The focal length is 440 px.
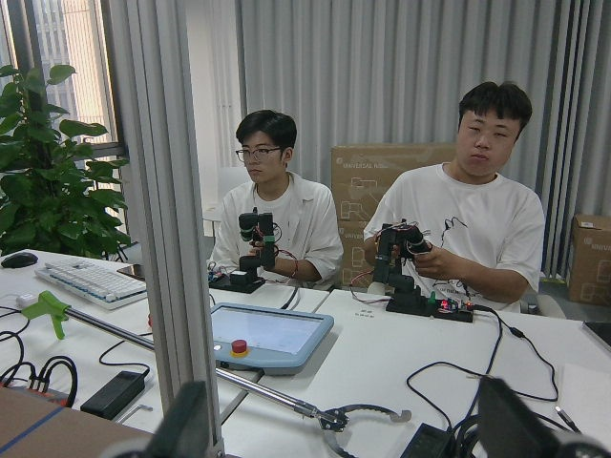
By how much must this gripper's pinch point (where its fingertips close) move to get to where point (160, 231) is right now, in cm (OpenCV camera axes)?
(-15.8, -5.5, 28.4)

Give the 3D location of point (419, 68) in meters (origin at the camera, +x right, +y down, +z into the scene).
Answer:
(0.764, -1.098, 3.029)

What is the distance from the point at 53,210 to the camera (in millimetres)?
2747

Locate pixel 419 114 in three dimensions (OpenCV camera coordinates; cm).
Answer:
(78.5, -80.7, 311.5)

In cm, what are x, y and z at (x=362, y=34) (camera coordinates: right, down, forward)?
(38.1, -135.4, 309.2)

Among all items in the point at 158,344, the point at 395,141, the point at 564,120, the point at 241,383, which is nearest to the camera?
the point at 158,344

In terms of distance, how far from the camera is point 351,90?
10.529ft

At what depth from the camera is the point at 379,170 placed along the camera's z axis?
2.87 m

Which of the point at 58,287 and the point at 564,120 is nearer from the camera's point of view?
the point at 58,287

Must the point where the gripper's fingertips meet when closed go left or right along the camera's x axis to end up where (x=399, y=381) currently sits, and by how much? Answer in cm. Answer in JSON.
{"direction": "right", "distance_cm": 15.3}

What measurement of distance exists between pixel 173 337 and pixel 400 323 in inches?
25.36

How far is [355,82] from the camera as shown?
318.2 cm

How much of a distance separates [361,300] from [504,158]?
619 millimetres

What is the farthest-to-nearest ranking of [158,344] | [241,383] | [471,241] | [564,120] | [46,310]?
[564,120], [471,241], [46,310], [241,383], [158,344]

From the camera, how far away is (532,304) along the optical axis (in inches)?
55.77

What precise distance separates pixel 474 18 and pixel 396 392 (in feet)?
9.13

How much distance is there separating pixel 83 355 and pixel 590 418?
3.023 ft

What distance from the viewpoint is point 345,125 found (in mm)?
3287

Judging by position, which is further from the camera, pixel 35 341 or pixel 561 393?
pixel 35 341

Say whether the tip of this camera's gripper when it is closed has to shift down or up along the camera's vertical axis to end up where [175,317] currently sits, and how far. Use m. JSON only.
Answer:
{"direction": "down", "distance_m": 0.035}

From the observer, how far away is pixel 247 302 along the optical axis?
1.13 meters

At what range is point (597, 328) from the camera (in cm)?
93.8

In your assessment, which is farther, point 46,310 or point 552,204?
point 552,204

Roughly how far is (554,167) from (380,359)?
263.4 cm

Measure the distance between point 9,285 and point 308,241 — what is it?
0.92 metres

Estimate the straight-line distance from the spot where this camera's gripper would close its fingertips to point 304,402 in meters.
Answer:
0.58

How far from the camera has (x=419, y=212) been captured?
4.780 ft
